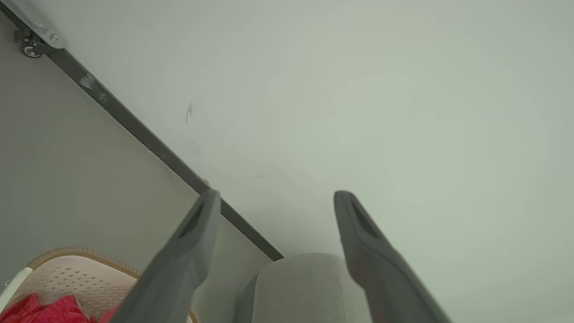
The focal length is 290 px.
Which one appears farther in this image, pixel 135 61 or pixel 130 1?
pixel 135 61

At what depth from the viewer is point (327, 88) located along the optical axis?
0.695 m

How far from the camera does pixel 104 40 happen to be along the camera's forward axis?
0.633 meters

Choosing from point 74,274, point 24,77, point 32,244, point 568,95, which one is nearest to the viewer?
point 74,274

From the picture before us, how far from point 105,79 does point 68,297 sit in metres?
0.500

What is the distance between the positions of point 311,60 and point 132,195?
1.729 ft

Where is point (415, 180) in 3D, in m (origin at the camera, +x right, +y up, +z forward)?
(0.371, -0.055, 0.846)

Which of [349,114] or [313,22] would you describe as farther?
[349,114]

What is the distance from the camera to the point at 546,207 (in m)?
0.893

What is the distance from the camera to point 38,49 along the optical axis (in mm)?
595

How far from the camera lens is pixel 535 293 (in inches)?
45.92

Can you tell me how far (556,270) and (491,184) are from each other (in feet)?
1.957

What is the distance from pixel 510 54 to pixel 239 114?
0.637 m

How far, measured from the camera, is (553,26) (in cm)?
59.4

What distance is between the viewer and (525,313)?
1.255 metres

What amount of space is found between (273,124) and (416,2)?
0.417 meters

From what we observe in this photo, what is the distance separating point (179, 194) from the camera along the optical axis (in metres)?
0.814

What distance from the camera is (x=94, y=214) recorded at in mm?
579

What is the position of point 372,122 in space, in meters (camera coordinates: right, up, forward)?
(0.217, 0.099, 0.743)

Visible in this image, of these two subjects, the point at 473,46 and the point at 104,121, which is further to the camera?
the point at 104,121

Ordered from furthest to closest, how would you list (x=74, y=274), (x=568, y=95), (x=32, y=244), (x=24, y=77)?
1. (x=568, y=95)
2. (x=24, y=77)
3. (x=32, y=244)
4. (x=74, y=274)

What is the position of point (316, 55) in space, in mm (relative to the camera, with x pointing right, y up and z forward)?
(65, 238, 651)

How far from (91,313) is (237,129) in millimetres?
490
